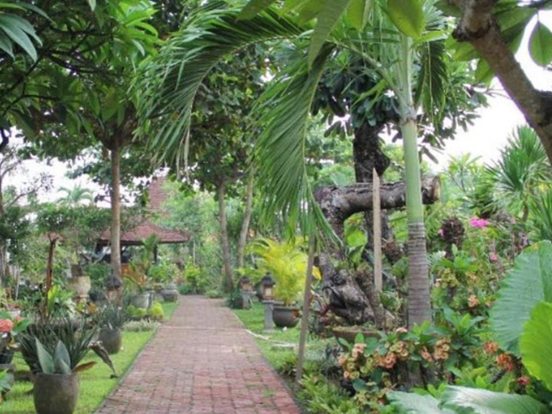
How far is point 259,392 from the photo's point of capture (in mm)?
7452

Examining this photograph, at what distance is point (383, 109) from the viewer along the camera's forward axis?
7532mm

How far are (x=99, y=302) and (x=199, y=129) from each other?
5545 millimetres

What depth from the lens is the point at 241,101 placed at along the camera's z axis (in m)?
8.71

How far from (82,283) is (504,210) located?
10244 millimetres

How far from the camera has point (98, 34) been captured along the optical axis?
4.81m

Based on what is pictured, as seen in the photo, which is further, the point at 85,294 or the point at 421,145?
the point at 85,294

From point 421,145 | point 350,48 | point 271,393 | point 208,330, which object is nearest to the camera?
point 350,48

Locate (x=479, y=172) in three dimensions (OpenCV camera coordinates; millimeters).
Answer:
(3106, -519, 10911)

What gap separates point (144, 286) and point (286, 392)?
11911 mm

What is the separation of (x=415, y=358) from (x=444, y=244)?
432 centimetres

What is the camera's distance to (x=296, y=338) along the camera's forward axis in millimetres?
12099

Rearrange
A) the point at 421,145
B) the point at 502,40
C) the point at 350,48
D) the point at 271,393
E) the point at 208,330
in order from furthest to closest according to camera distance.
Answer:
the point at 208,330
the point at 421,145
the point at 271,393
the point at 350,48
the point at 502,40

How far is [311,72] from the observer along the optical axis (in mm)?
4625

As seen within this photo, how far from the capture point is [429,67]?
5319mm

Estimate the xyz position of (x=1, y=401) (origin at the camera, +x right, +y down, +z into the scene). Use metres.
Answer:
(-1.46, 1.03, 3.71)

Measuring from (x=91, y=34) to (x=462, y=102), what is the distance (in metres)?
4.00

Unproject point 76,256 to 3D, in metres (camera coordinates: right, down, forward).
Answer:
(-5.60, 1.40, 19.74)

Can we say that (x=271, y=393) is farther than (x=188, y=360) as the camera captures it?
No

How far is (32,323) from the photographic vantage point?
21.9ft

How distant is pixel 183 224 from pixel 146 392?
28891mm

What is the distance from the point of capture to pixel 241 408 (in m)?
6.62
